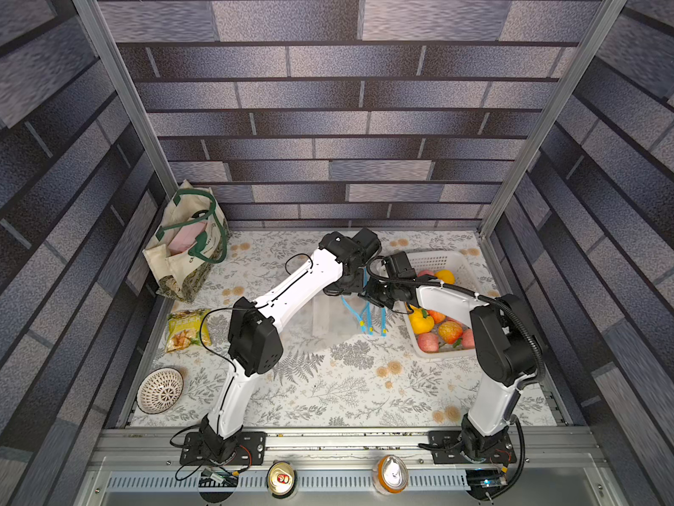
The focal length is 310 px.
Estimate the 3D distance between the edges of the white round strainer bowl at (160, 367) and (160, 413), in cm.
11.4
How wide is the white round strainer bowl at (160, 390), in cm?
11.3
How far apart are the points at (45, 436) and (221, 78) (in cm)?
92.3
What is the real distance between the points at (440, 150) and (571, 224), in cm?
43.2
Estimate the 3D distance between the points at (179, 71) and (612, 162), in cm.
110.1
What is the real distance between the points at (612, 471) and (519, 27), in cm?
109.4
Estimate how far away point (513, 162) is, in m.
1.036
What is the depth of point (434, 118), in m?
0.940
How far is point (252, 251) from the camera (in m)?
1.169
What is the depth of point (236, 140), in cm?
98.1
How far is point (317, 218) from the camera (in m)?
1.247
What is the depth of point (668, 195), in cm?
59.7
